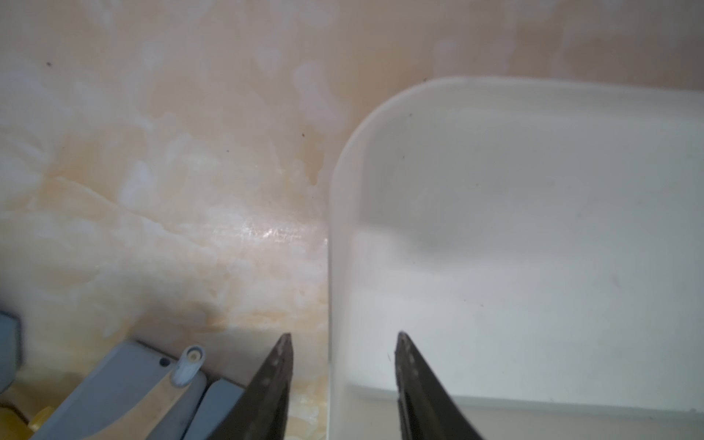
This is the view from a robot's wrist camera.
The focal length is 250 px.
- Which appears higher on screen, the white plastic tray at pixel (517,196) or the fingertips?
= the white plastic tray at pixel (517,196)
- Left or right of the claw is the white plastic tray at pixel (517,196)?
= right
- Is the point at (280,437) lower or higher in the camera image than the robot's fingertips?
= lower
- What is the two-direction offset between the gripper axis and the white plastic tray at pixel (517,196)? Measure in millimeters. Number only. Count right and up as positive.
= (69, 49)
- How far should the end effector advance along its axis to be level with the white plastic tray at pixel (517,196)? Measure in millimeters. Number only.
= 30
